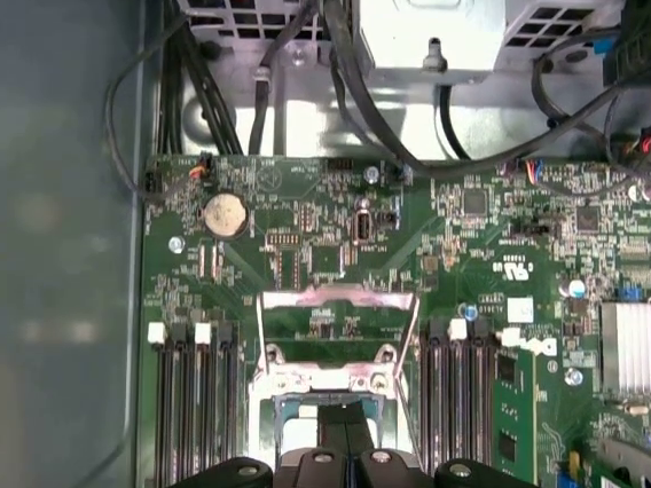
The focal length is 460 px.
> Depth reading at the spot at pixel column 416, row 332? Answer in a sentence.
Measured from the camera, the spot at pixel column 416, row 332 is 22.1 cm away.
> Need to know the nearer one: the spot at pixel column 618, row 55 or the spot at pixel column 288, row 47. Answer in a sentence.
Checking the spot at pixel column 618, row 55 against the spot at pixel column 288, row 47, the one with less depth is the spot at pixel column 618, row 55.
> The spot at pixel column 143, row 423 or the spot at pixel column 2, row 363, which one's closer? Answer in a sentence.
Between the spot at pixel column 2, row 363 and the spot at pixel column 143, row 423, the one more in the foreground is the spot at pixel column 2, row 363.
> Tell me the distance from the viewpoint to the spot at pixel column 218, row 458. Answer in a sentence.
The z-distance from the camera to the spot at pixel column 218, row 458 is 21.2 cm.
